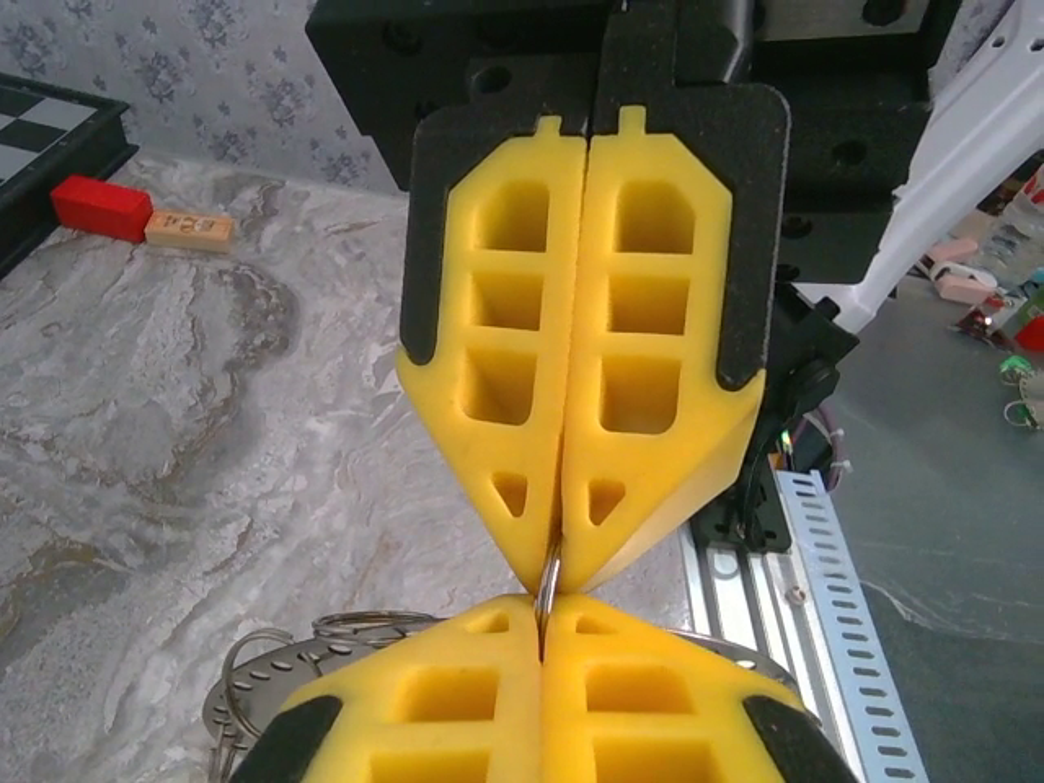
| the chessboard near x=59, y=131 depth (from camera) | 0.510 meters |
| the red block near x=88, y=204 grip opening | 0.039 meters |
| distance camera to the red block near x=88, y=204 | 0.479 meters |
